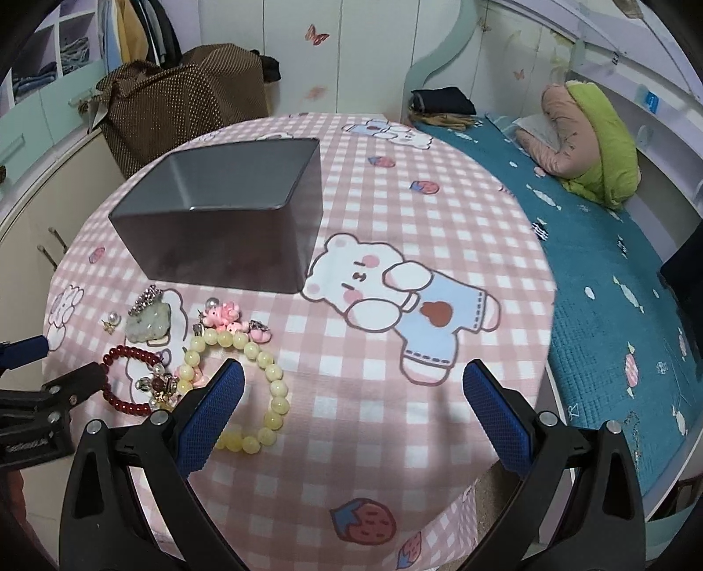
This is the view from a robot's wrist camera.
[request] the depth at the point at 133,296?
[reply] Somewhere near 6.7 in.
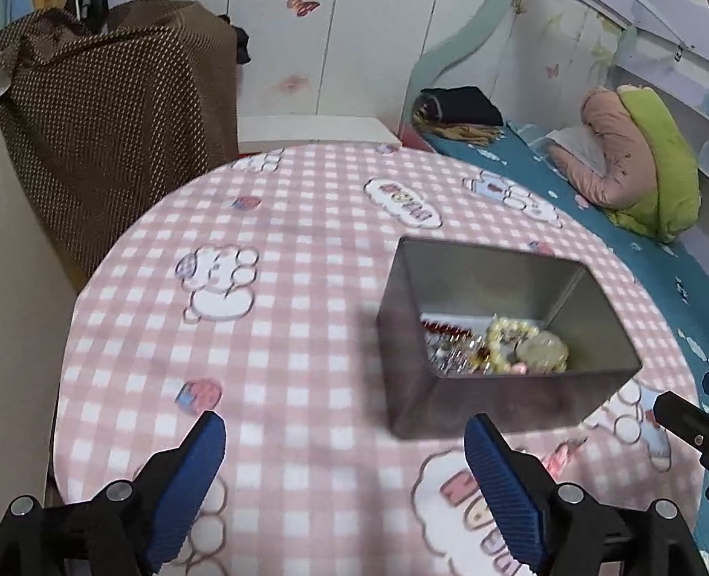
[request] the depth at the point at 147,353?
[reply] Somewhere near 8.0 in.
